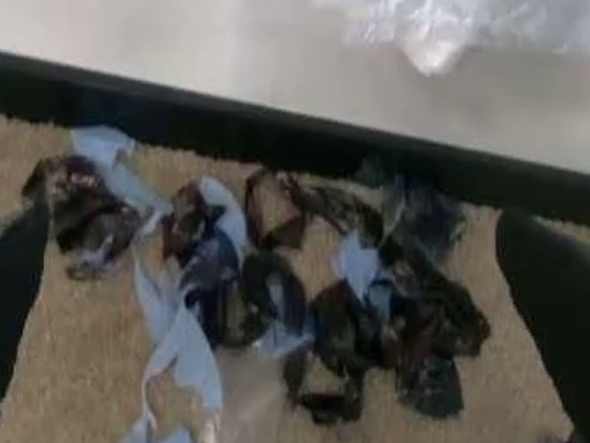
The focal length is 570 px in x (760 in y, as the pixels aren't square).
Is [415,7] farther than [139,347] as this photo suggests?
No

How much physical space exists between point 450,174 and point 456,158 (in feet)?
0.049

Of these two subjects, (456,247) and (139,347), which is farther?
(456,247)

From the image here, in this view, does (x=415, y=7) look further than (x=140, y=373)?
No

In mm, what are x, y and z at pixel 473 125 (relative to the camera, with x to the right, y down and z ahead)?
(152, -62, 510)

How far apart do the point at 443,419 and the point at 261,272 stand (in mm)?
168

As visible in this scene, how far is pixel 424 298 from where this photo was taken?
487 millimetres

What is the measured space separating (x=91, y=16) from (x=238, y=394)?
227 millimetres

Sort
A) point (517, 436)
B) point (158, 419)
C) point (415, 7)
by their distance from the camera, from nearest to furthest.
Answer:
point (415, 7) → point (158, 419) → point (517, 436)

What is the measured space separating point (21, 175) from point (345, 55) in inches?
10.30

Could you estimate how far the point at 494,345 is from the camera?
1.691ft

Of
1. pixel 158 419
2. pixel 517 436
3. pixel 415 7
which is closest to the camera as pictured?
pixel 415 7

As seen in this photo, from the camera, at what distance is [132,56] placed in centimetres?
41.9

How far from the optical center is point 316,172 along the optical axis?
0.512 metres

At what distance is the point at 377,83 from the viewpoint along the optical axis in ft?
1.533

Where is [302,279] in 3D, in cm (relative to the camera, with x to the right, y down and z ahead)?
(0.5, 3.6, 47.5)

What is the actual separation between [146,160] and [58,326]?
12.8 centimetres

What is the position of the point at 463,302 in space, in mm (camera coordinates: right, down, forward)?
(141, 51, 504)

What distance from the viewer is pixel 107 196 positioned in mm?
429

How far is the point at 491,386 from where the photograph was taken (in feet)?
1.629

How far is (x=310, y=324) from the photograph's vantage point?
17.80 inches

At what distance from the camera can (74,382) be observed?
376 millimetres

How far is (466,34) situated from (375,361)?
0.678 ft
